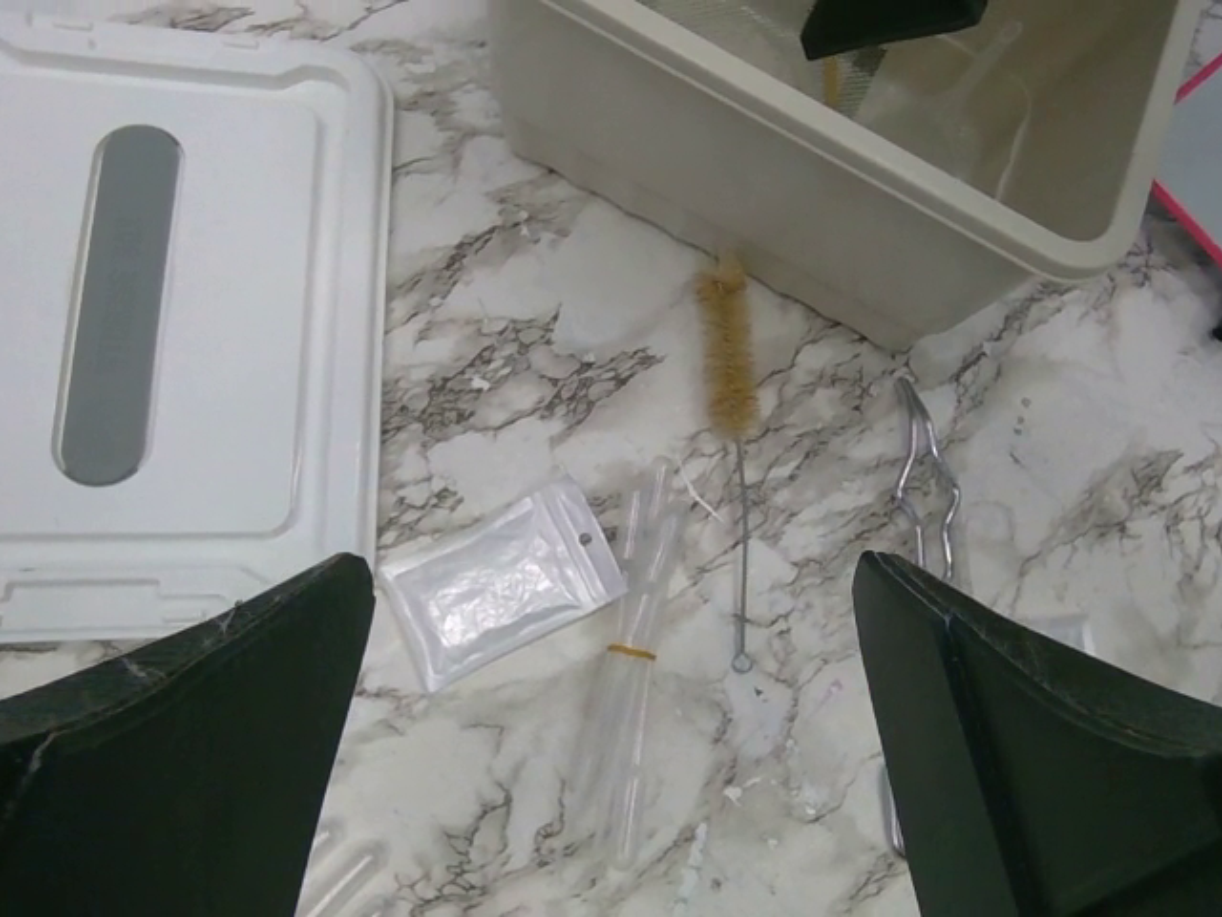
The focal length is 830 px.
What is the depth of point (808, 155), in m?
0.317
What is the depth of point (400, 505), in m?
0.374
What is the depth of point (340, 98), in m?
0.407
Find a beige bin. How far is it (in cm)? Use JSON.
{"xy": [699, 134], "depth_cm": 33.8}
